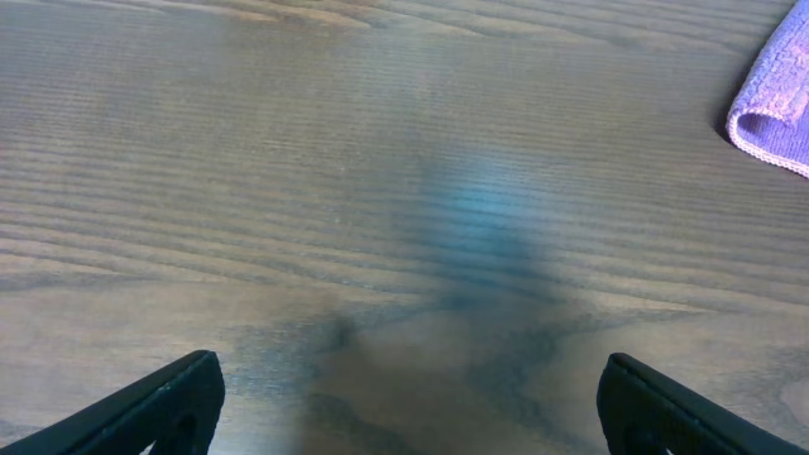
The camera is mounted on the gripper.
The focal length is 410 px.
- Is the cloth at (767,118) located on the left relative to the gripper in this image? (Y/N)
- N
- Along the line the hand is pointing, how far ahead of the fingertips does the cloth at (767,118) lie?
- 175 millimeters
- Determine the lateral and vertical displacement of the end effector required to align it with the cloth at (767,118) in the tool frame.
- right 214 millimeters, then up 25 millimeters
